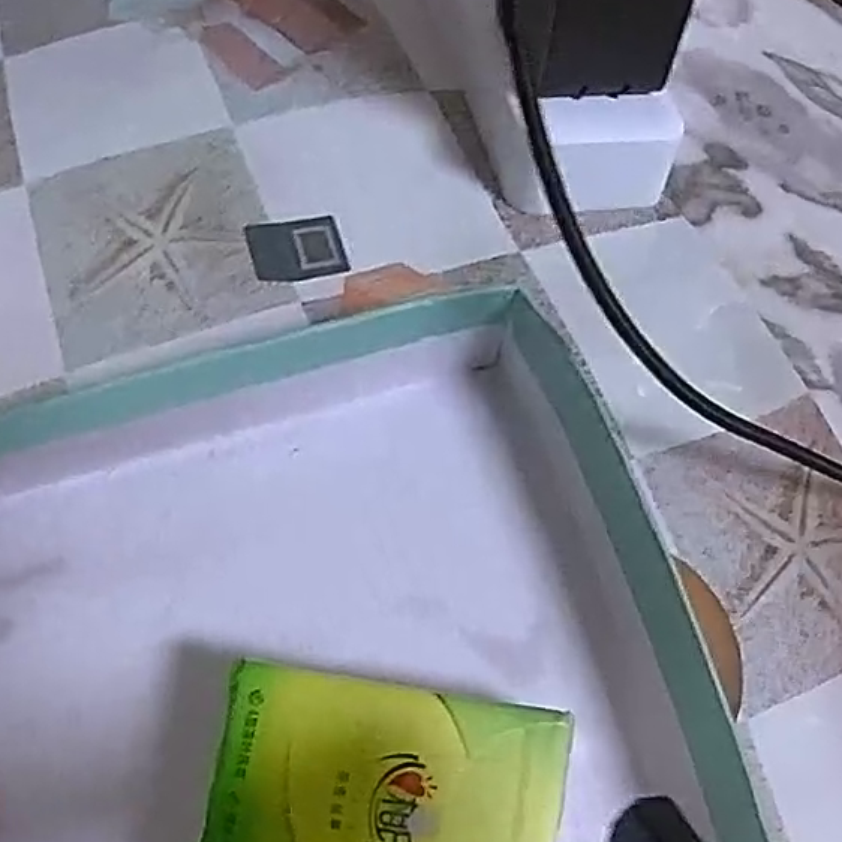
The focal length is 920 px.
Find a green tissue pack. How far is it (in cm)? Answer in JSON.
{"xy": [364, 803], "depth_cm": 15.9}
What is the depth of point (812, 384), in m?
0.216
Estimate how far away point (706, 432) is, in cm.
21.2
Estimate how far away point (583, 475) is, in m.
0.189
